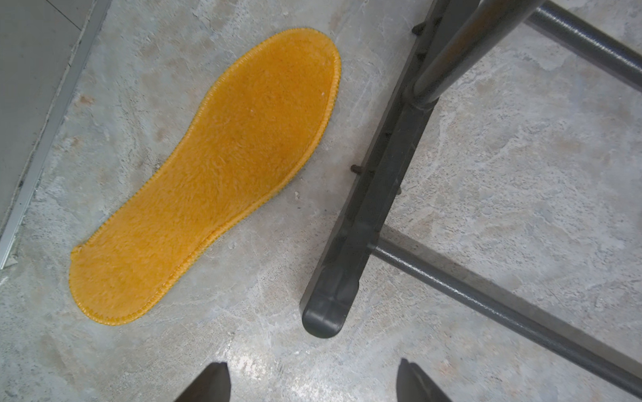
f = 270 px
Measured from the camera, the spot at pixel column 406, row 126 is 17.5 cm away.
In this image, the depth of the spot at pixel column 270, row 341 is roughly 18.1 cm.
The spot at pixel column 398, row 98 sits 18.5 cm from the camera.
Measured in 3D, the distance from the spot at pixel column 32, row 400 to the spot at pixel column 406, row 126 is 30.4 cm.
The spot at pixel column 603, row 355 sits 19.7 cm from the camera.
